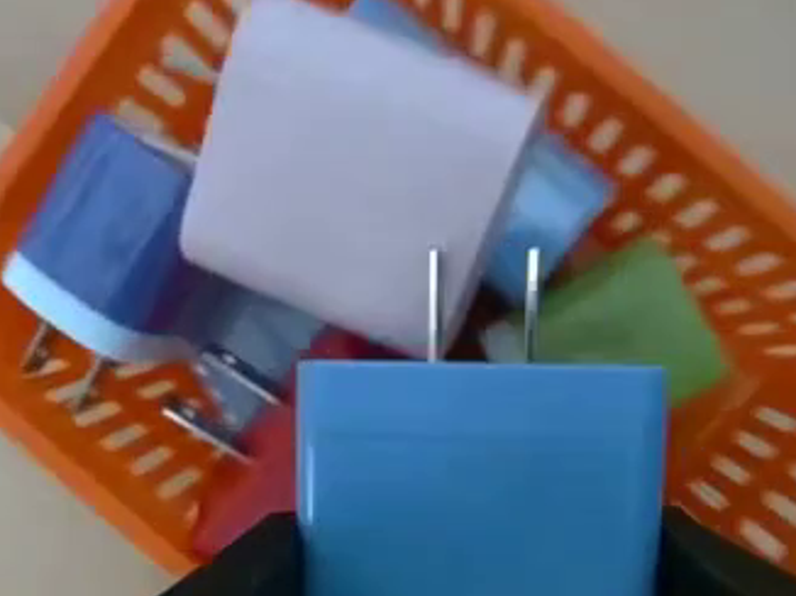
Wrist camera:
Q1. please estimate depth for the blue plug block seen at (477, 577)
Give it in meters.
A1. around 0.093 m

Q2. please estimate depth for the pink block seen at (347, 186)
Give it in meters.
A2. around 0.109 m

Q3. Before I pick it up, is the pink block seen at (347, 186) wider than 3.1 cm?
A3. yes

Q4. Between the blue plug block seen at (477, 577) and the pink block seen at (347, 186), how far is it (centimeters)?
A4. around 5.6 cm

